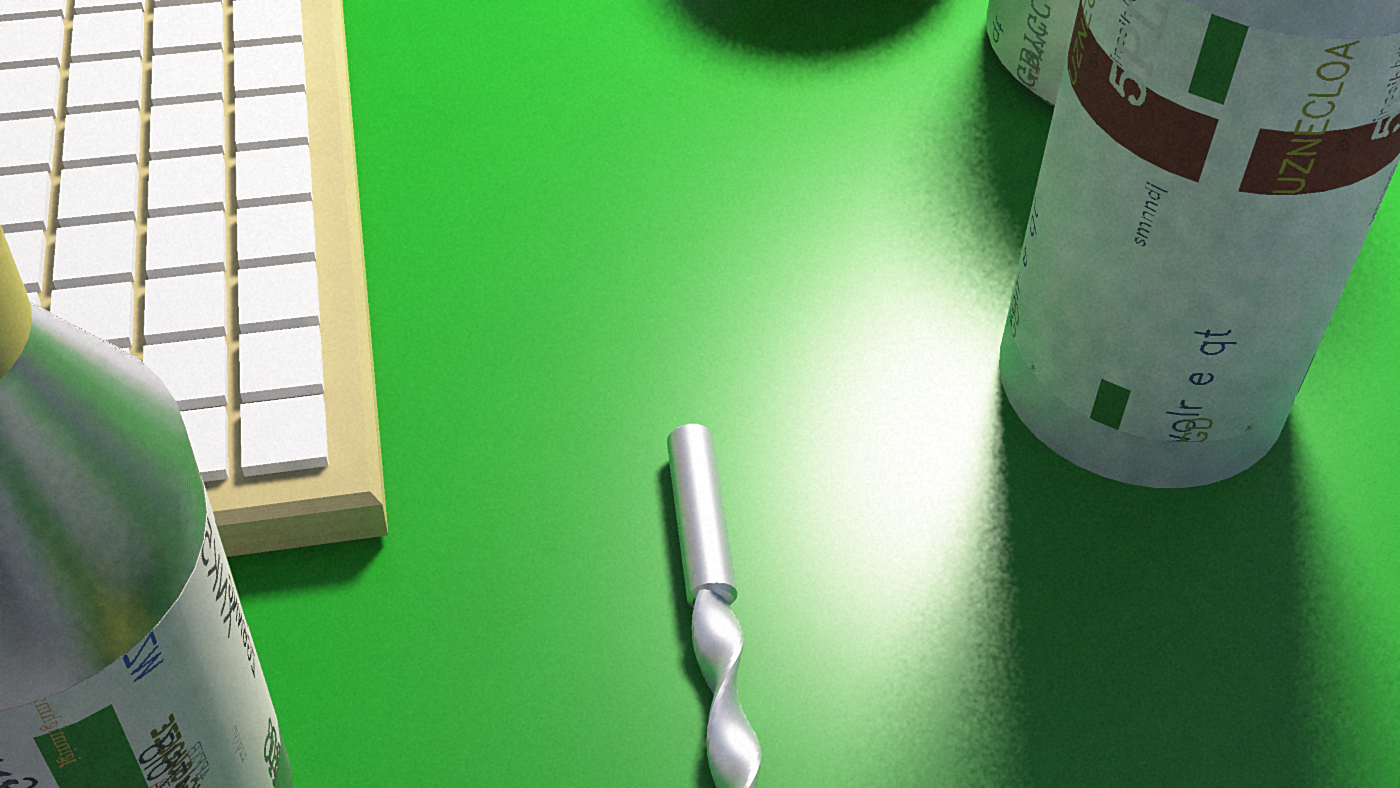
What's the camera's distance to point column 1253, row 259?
30.4 cm

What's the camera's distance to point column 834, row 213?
40.5 cm

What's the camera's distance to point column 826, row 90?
43.5 cm

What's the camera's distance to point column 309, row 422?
33.8 cm

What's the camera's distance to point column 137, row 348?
35.3 cm

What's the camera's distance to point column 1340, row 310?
38.9 cm

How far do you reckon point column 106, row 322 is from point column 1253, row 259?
22.5 cm

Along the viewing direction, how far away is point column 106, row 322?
35.4 cm

